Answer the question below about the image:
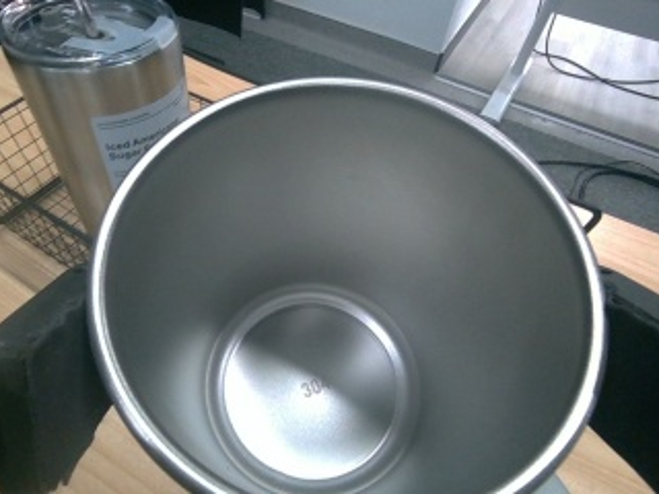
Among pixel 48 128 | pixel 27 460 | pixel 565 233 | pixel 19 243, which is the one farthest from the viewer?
pixel 19 243

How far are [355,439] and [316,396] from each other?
14mm

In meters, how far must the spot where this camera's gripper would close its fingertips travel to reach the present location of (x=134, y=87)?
0.17

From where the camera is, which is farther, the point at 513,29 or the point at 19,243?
the point at 513,29

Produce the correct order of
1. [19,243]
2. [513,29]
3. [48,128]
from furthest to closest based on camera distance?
1. [513,29]
2. [19,243]
3. [48,128]

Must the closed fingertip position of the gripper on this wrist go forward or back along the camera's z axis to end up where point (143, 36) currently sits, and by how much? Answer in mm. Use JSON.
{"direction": "forward", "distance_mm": 101}

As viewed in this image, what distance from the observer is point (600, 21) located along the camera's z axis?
1.60m

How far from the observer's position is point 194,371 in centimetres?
9.8

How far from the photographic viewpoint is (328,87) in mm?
88

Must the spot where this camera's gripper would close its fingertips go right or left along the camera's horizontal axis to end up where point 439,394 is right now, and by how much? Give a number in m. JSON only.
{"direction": "right", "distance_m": 0.025}

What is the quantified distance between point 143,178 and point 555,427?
76mm

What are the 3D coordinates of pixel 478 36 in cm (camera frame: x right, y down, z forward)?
(63.4, -90.4, 196.2)

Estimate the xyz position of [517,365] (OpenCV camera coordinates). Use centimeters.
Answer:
(3.5, 2.2, 8.6)

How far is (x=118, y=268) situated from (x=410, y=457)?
2.84 inches

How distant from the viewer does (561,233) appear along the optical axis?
80 millimetres

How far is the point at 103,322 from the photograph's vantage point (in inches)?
2.50

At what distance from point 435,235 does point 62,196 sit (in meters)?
0.35

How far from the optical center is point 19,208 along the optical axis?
13.17 inches

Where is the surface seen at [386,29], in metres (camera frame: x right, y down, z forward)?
(0.217, -0.846, 1.758)

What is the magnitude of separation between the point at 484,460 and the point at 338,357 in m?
0.05

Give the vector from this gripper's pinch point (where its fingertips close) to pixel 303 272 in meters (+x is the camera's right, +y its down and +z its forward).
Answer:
(-0.007, 0.000, 0.007)

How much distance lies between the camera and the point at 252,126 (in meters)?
0.09

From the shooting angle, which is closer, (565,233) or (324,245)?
(565,233)

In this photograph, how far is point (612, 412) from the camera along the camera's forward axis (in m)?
0.08

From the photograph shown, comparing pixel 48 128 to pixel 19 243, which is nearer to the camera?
pixel 48 128

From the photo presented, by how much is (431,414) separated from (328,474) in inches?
1.05

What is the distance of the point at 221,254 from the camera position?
9.9cm
